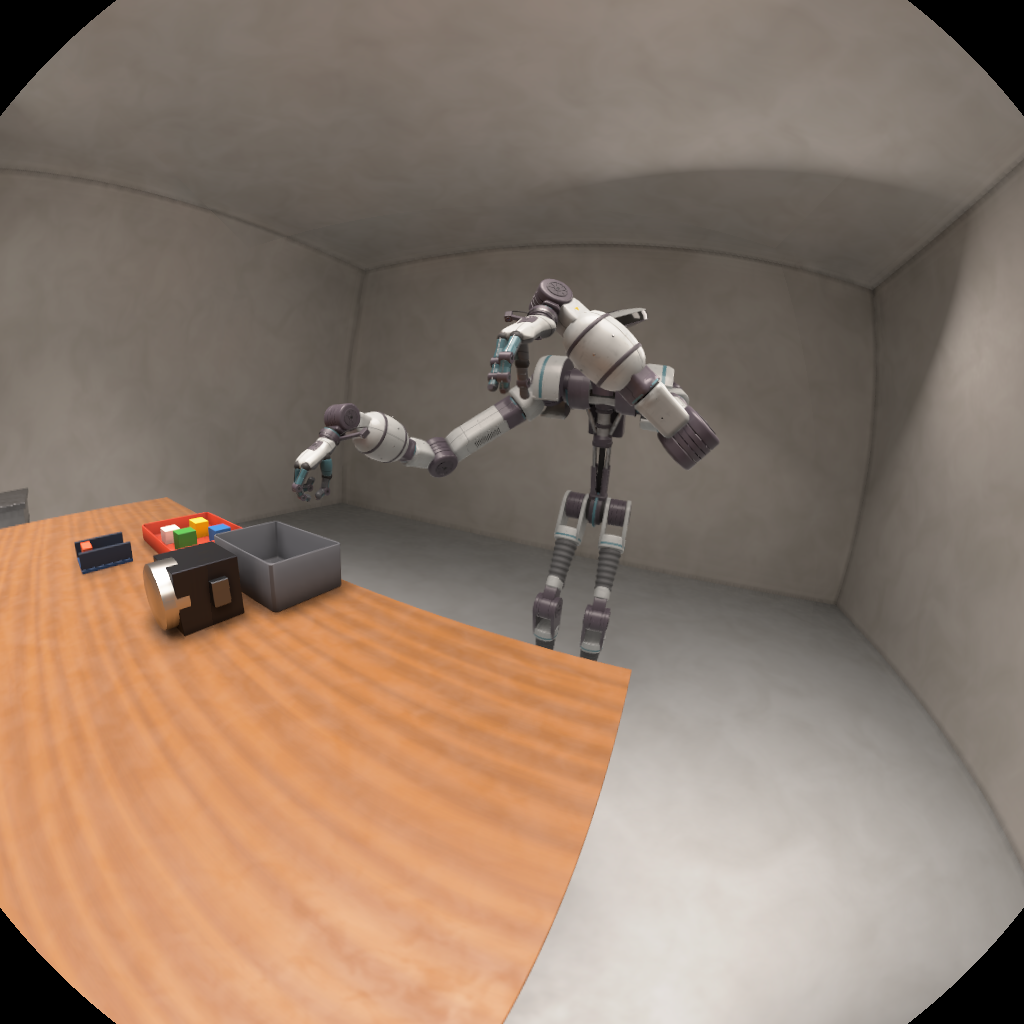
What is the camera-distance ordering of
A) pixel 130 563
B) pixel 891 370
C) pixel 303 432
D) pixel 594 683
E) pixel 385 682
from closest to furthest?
pixel 385 682, pixel 594 683, pixel 130 563, pixel 891 370, pixel 303 432

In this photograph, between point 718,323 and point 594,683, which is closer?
point 594,683

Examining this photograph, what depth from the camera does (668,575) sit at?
11.397 ft

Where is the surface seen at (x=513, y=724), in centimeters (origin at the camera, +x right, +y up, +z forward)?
(0.2, -26.1, 43.1)

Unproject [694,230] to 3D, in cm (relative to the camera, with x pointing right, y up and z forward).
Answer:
(160.5, 247.6, 254.1)

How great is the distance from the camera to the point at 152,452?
2400 millimetres

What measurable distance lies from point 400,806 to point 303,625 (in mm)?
390

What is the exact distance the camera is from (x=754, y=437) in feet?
9.892

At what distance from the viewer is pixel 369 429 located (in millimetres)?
1064

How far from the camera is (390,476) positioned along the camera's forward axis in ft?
14.954

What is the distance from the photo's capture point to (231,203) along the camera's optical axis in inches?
83.18

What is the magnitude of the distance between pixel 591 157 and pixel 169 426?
4076 mm

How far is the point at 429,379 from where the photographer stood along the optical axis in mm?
4159

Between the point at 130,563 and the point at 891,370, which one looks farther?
the point at 891,370

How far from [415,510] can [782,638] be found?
12.889 ft

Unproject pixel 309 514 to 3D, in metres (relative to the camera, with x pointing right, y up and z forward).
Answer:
(-2.383, -0.029, 4.171)

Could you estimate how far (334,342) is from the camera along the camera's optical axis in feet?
13.810

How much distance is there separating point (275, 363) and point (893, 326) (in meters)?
6.132

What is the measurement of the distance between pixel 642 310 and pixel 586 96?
1.673 meters

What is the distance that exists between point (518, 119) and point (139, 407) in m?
3.654

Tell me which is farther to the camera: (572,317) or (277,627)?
(572,317)

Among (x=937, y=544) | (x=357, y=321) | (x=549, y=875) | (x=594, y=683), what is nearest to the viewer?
(x=549, y=875)

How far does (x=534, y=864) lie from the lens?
0.784 feet
